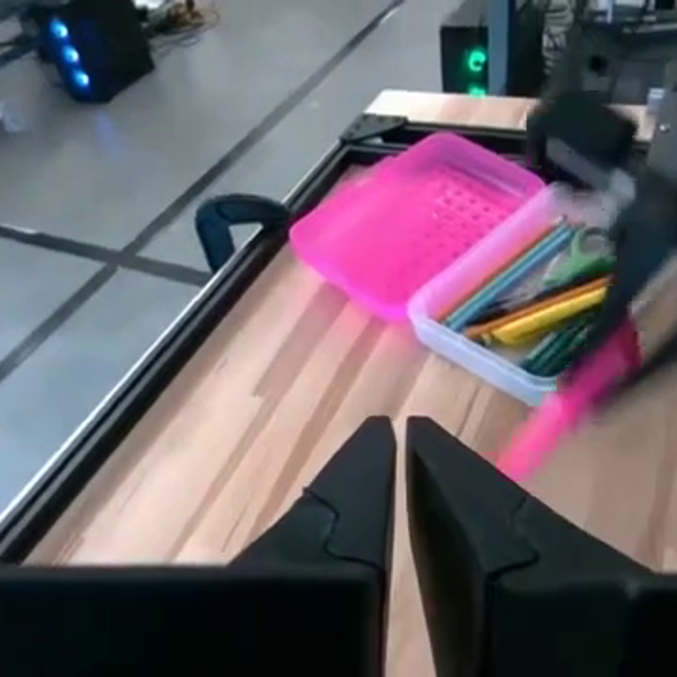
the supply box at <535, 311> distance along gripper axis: 34.1 cm
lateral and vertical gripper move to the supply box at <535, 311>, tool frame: 12.7 cm to the right; 7.7 cm down
